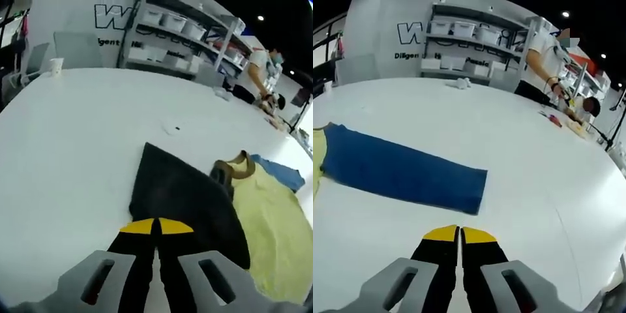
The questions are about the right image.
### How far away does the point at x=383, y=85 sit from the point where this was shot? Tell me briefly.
Roughly 22.7 inches from the viewpoint.

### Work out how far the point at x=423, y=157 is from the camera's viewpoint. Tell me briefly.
Depth: 9.1 inches.

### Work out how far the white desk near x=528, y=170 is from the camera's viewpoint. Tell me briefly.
10.9 inches, roughly.

